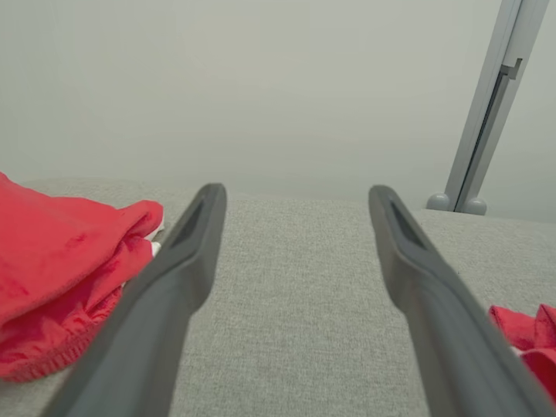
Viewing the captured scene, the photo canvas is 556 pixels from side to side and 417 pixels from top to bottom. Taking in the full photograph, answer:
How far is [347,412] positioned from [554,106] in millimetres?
639

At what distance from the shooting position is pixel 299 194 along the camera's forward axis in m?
0.741

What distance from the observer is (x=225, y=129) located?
693mm

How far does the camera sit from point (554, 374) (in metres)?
0.180

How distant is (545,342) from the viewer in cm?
20.3

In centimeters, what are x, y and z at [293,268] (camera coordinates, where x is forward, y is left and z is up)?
(30.7, -1.4, -4.7)

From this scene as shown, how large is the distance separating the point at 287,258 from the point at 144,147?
51.7cm

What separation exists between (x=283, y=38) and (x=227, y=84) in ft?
0.411

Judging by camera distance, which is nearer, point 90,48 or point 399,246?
point 399,246

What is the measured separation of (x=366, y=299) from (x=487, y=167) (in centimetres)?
52.1

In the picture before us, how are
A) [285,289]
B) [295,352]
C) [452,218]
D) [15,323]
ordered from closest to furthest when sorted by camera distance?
[15,323] → [295,352] → [285,289] → [452,218]

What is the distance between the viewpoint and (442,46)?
0.565 m

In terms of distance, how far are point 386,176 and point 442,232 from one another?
337 millimetres

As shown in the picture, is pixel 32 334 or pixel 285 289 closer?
pixel 32 334

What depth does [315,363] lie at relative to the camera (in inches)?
9.18

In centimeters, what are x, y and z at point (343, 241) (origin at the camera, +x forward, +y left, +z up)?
(34.5, -6.0, -3.0)

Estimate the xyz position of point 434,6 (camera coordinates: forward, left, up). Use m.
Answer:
(0.537, -0.242, 0.312)

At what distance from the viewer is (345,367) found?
231 mm

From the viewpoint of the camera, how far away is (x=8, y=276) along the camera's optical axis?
9.11 inches

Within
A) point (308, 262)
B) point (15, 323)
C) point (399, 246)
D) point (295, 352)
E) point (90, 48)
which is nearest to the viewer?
point (399, 246)

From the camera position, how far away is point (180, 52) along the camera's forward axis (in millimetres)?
631

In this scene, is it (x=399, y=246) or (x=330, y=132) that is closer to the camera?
(x=399, y=246)

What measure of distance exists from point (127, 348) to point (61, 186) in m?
0.423
